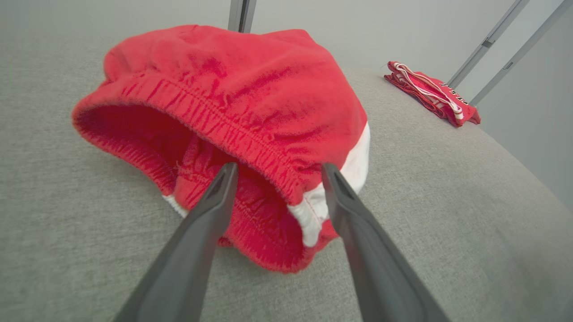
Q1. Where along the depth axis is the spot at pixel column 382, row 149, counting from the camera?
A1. roughly 25.4 centimeters

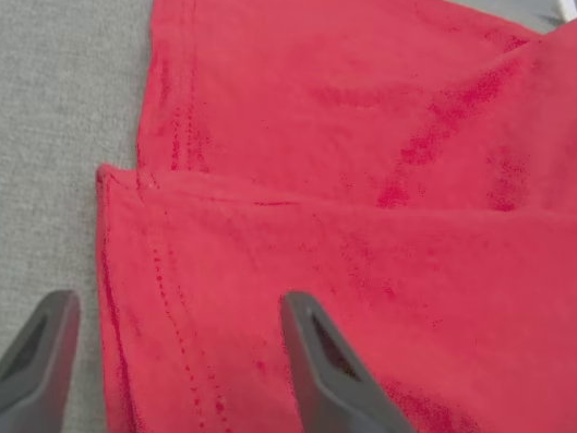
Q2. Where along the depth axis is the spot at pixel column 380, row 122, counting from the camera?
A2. roughly 20.6 centimeters

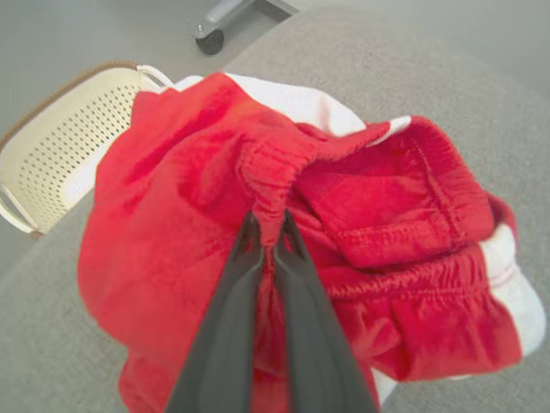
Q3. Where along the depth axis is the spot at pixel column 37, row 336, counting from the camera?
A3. roughly 16.4 centimeters

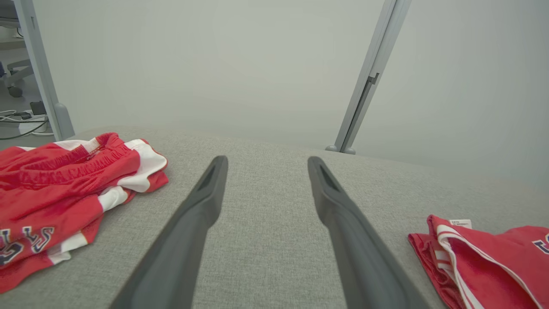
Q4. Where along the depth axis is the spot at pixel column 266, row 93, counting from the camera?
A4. roughly 67.1 centimeters

